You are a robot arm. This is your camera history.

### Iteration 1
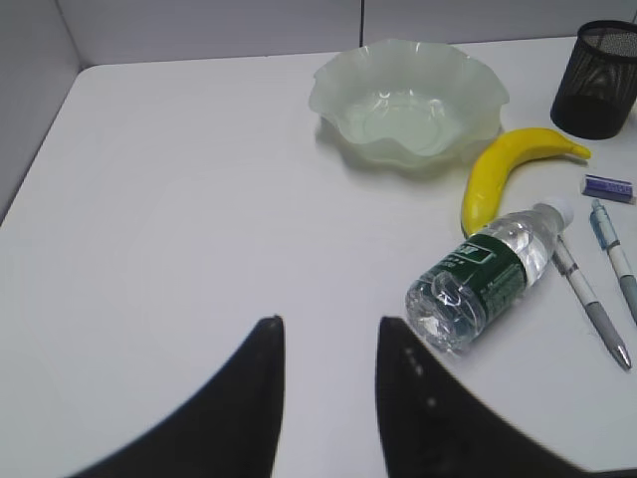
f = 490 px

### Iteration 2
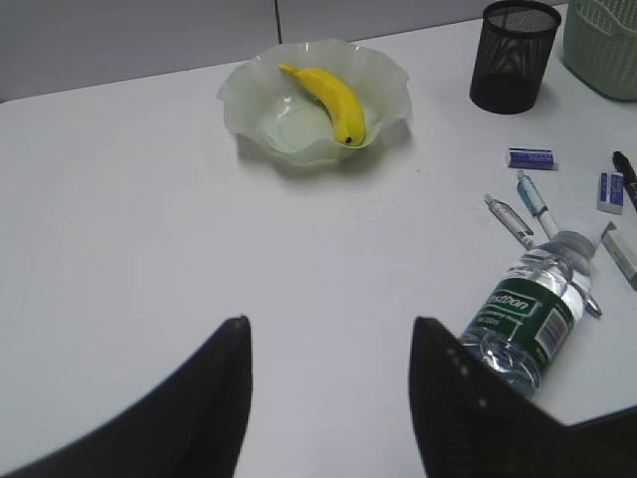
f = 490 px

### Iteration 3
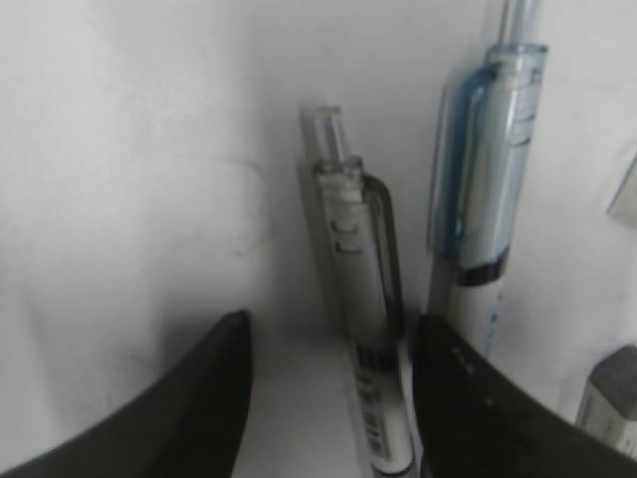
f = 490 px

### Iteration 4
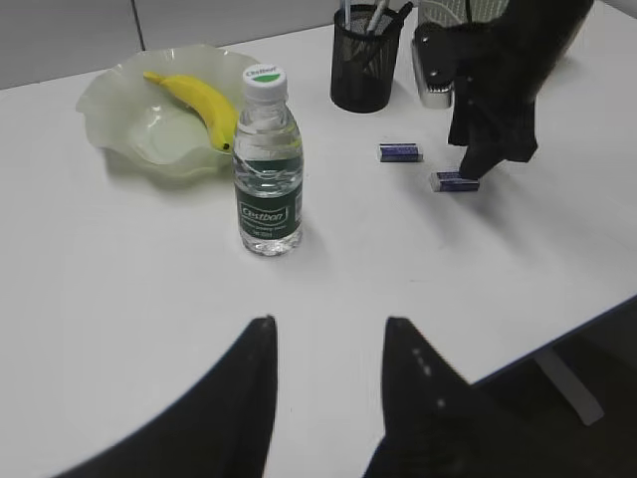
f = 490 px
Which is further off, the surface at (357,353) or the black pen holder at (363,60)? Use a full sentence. Given the surface at (357,353) and the black pen holder at (363,60), the farther one from the lens is the black pen holder at (363,60).
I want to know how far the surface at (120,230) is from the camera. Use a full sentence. Relative to the camera, the surface at (120,230) sits at a depth of 18.2 inches.
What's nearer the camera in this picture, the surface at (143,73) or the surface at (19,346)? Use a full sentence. Comparing the surface at (143,73) with the surface at (19,346), the nearer to the camera is the surface at (19,346).
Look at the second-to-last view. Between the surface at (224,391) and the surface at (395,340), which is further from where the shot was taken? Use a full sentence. Of the two, the surface at (395,340) and the surface at (224,391), the farther is the surface at (395,340).
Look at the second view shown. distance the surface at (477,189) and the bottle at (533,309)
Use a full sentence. The direct distance between the surface at (477,189) and the bottle at (533,309) works out to 7.4 inches.
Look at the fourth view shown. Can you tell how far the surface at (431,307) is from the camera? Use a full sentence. From where the picture was taken, the surface at (431,307) is about 16.5 inches away.
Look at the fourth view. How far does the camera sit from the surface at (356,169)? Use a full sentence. The camera depth at the surface at (356,169) is 21.1 inches.
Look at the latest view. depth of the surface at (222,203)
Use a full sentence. From the look of it, the surface at (222,203) is 19.4 inches from the camera.
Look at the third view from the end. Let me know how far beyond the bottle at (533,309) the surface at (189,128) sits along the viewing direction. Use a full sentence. The front-to-back separation from the bottle at (533,309) back to the surface at (189,128) is 10.1 inches.
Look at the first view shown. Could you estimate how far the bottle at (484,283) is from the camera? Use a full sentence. The distance from the camera to the bottle at (484,283) comes out to 13.6 inches.
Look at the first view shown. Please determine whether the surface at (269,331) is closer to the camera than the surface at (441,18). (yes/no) Yes.
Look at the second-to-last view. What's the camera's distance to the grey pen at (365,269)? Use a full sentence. The camera is separated from the grey pen at (365,269) by 4.3 inches.
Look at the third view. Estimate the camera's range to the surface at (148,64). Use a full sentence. The estimated depth of the surface at (148,64) from the camera is 3.8 inches.
